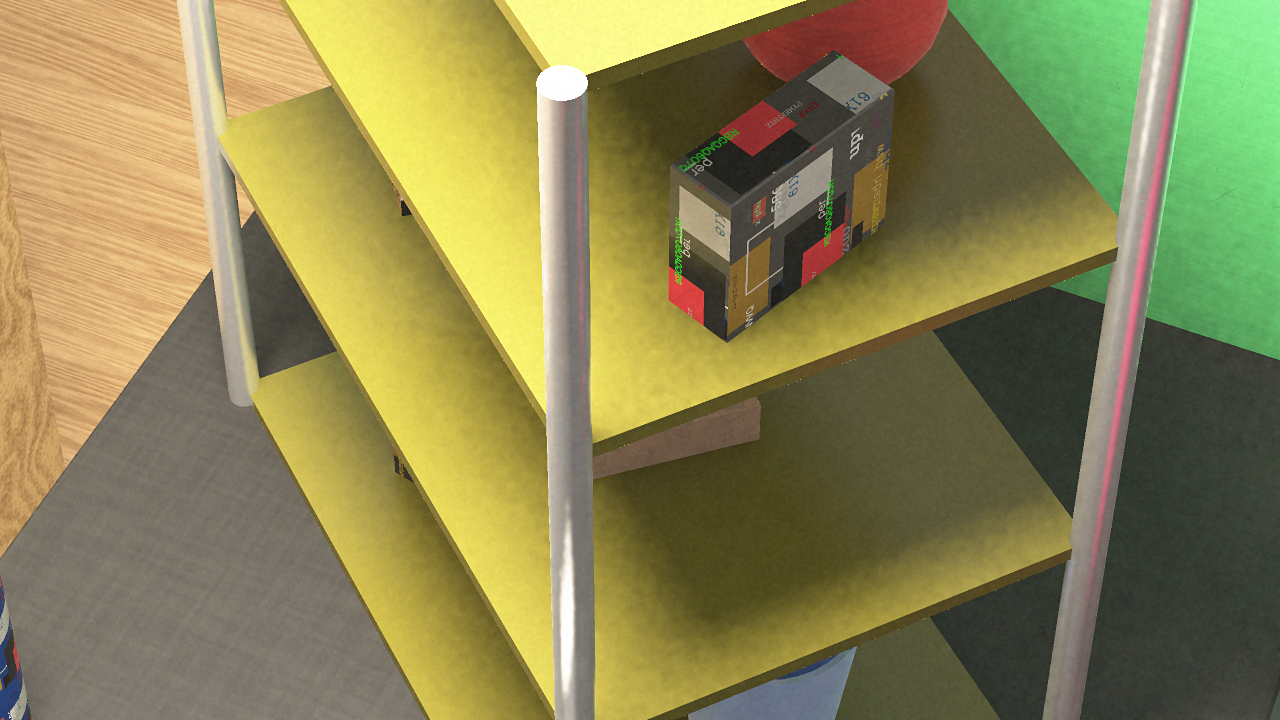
[request] Give me the range from the camera to the box near (x=779, y=194). Report lengths in m.
[reply] Close to 1.2 m.
[request] At what distance from the camera does point (x=978, y=202) appear (m)?
[reply] The camera is 1.3 m from point (x=978, y=202).
[request] Kindly provide the distance between point (x=359, y=414) and the box near (x=779, y=194). Report lengths in m.
[reply] It comes to 0.5 m.
[request] If I'm looking through this camera, how far away is point (x=569, y=591) (m)?
[reply] About 1.3 m.
[request] I want the one farther from the camera, point (x=916, y=377) or point (x=359, y=414).
[reply] Point (x=359, y=414), it's more distant.
[request] Tell me how far into the scene point (x=191, y=471) sits, measured from the camera. Report lengths in m.
[reply] Roughly 1.7 m.
